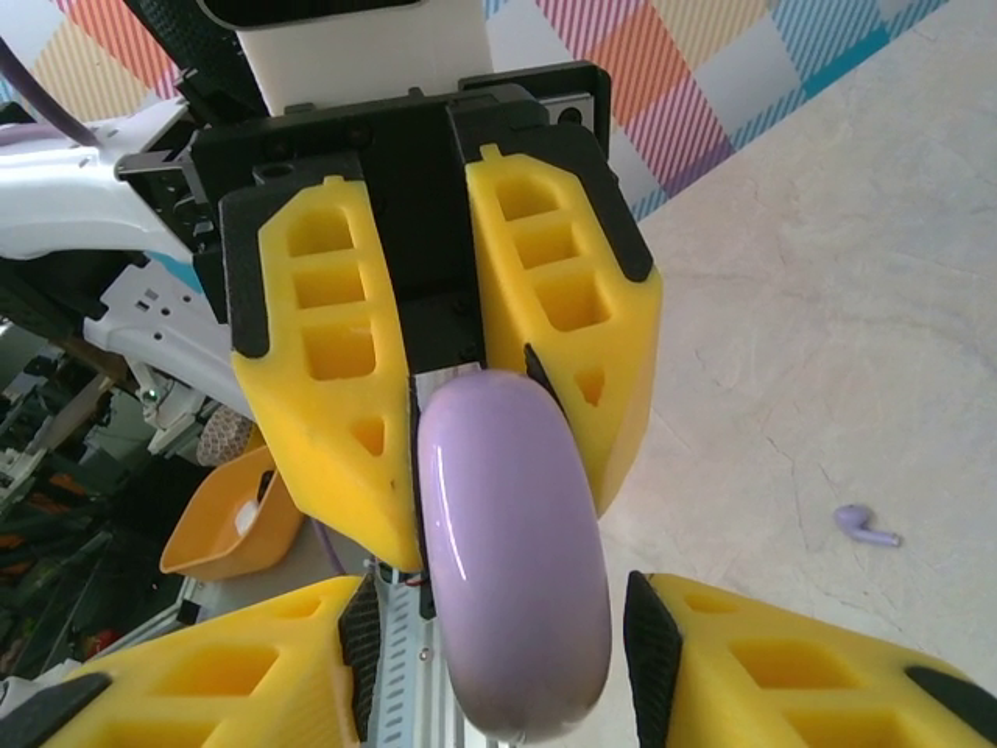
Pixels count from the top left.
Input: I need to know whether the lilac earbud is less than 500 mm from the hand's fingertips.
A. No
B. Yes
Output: B
